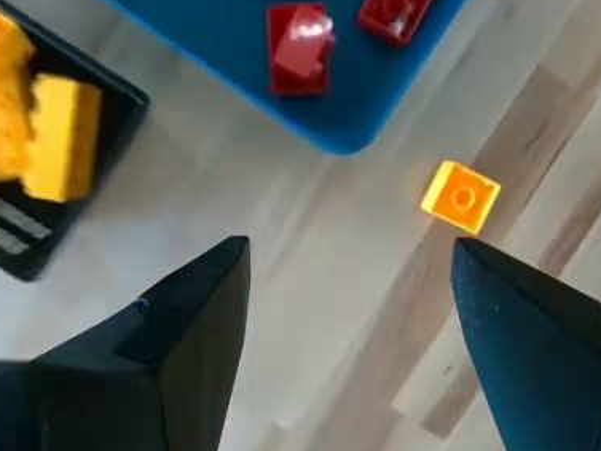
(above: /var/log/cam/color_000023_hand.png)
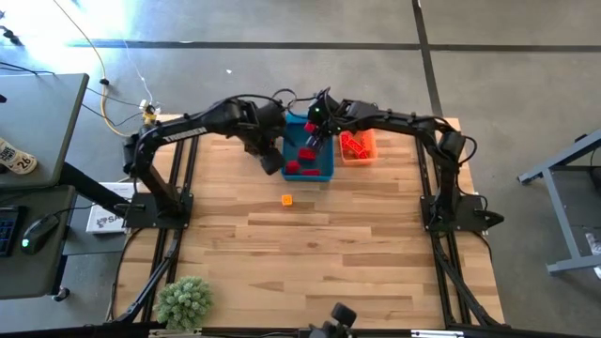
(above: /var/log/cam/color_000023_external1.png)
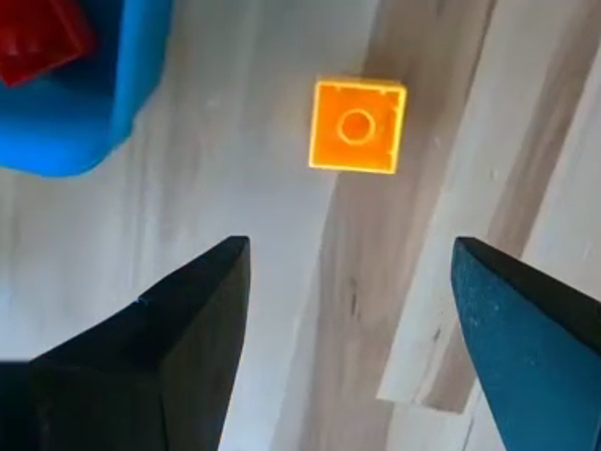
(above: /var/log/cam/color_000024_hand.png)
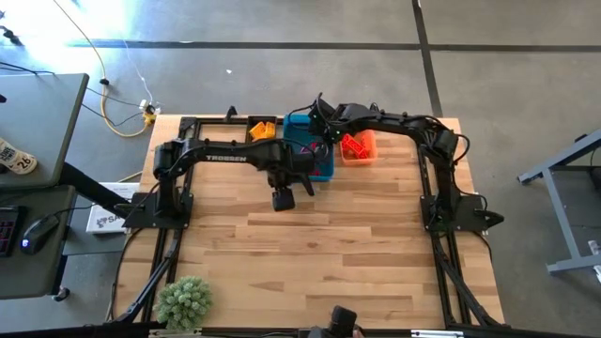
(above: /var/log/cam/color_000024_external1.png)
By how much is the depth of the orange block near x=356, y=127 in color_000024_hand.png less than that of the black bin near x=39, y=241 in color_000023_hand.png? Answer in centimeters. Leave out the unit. 9.2
